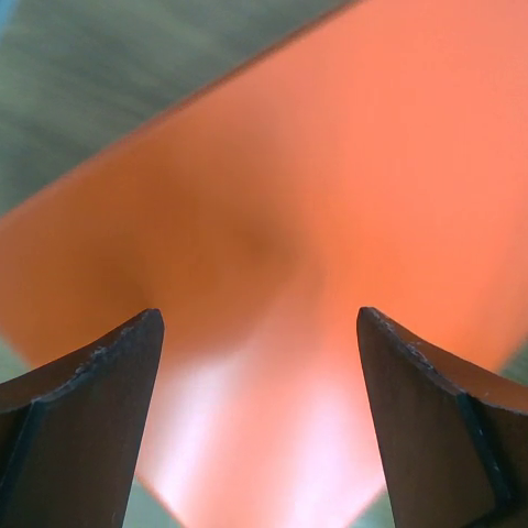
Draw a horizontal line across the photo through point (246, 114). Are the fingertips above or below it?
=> Below
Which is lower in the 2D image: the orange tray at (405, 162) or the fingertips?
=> The fingertips
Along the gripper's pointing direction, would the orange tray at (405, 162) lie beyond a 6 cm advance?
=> Yes
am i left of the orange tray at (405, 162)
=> Yes
